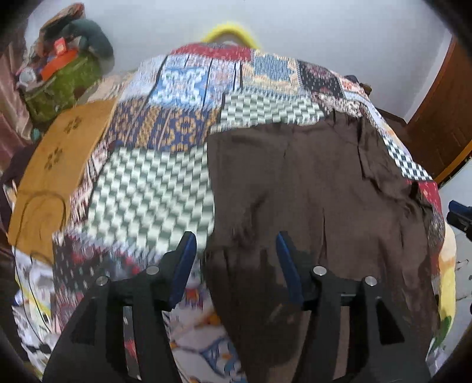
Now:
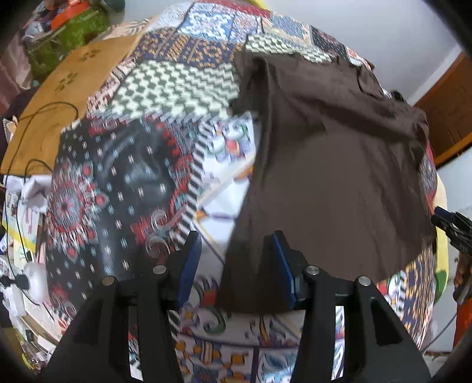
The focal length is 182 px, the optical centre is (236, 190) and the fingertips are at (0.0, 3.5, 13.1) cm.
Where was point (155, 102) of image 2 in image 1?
[124, 219]
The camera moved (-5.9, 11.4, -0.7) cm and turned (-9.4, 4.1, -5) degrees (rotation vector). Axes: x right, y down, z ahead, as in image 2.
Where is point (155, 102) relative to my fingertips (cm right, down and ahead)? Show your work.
In image 1: (124, 219)
Lens distortion: too large to triangulate
Estimated depth ~ 21.2 cm
Right of the camera ~ -11.3 cm
Down from the camera ~ -12.2 cm
Offset = (right, down, depth) - fingertips = (-11.3, -12.2, 21.2) - (0.0, 3.5, 13.1) = (-11.3, -15.7, 8.1) cm
If I closed now, would that point be between the fingertips? no
